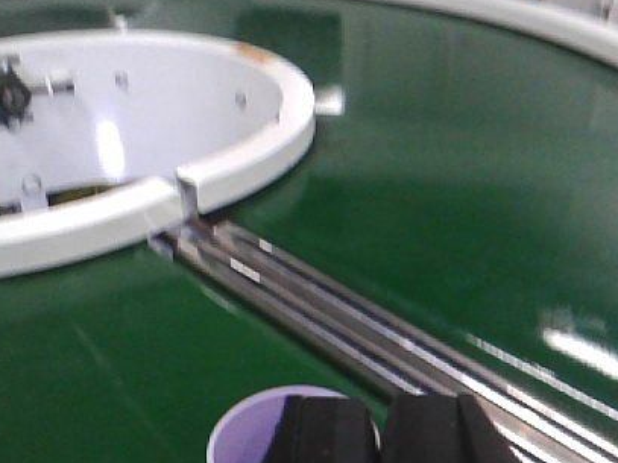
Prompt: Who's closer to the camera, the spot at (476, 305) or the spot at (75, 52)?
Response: spot at (476, 305)

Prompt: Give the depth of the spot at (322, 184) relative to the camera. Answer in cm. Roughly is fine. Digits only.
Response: 79

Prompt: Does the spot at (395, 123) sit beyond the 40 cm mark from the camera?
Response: Yes

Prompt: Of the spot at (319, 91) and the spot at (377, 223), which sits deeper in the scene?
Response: spot at (319, 91)

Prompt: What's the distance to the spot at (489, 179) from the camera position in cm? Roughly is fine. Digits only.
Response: 79

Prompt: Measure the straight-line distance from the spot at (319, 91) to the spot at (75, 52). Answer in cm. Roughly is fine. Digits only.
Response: 36

